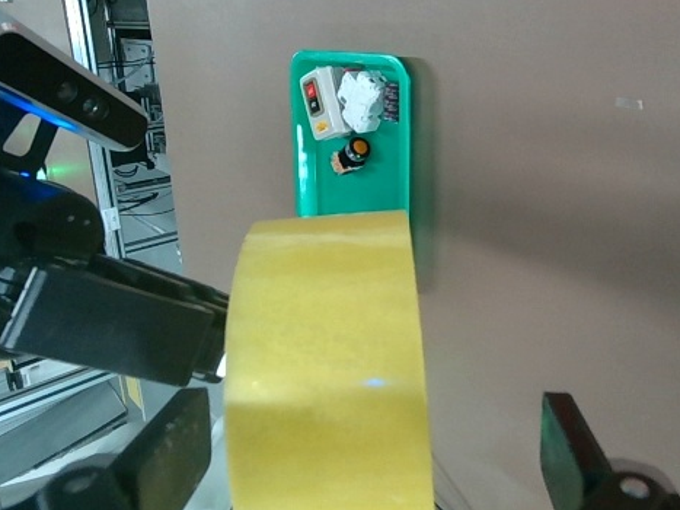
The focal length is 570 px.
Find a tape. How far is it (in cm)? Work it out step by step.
Pixel: (329, 448)
Edge pixels: (227, 390), (424, 378)
Size in pixels = √((424 - 227)² + (390 - 378)²) = 197 px
Actual size ≈ 6.0 cm
Depth = focal length × actual size / size in pixels = 570 × 6.0 / 197 = 17.4 cm
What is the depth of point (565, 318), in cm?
66.1
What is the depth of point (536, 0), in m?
0.602
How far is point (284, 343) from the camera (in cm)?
17.7
